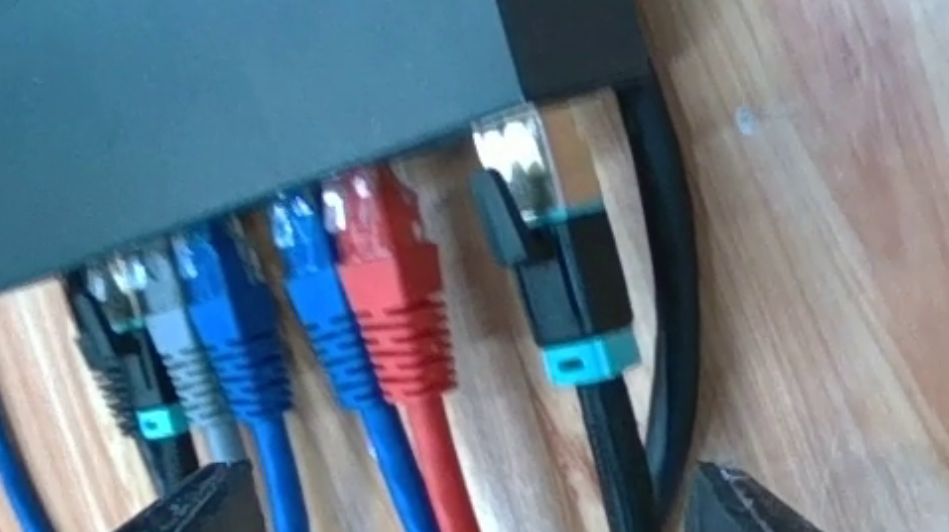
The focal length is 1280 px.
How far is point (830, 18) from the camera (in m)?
0.152
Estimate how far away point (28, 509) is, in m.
0.317
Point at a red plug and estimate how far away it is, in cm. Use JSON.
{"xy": [386, 253], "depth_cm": 18.0}
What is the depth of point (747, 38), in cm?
15.9
